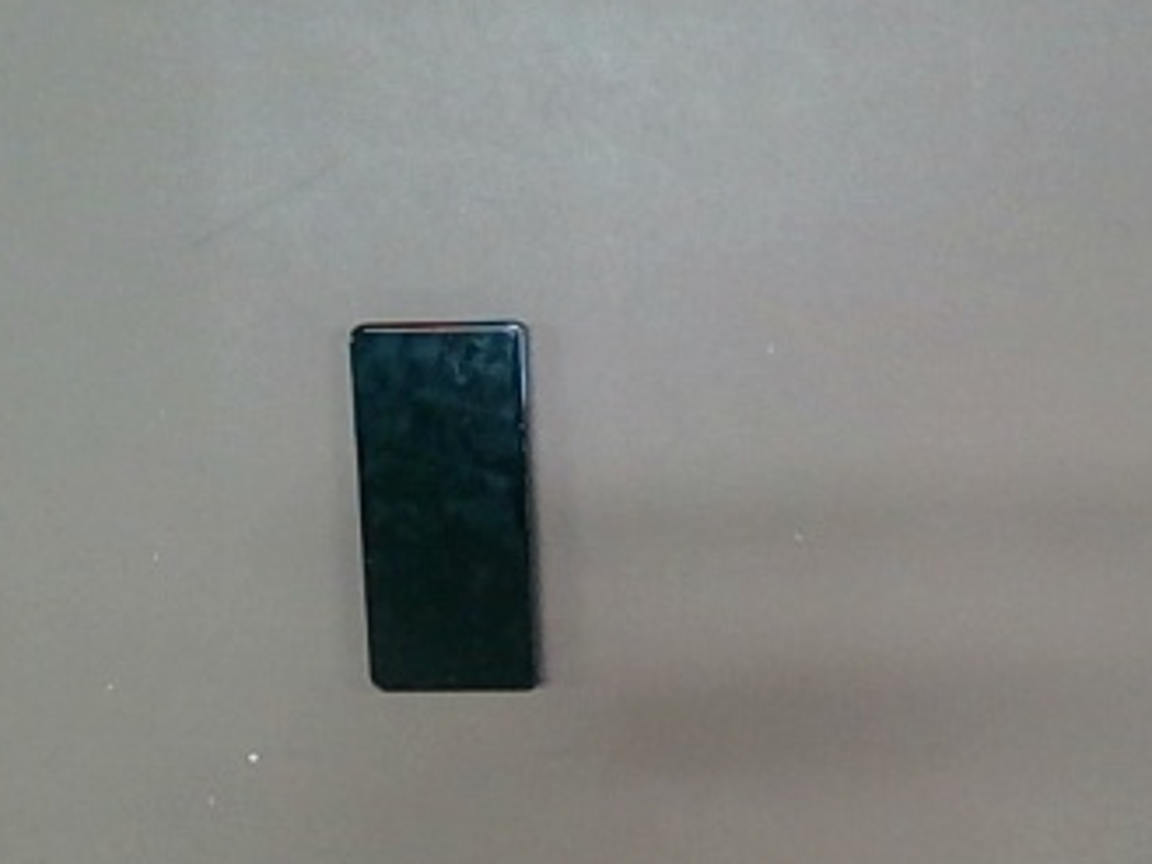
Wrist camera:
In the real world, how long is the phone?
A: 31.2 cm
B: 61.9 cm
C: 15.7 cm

C

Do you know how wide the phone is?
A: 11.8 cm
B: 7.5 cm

B

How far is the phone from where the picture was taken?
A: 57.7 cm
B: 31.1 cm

A

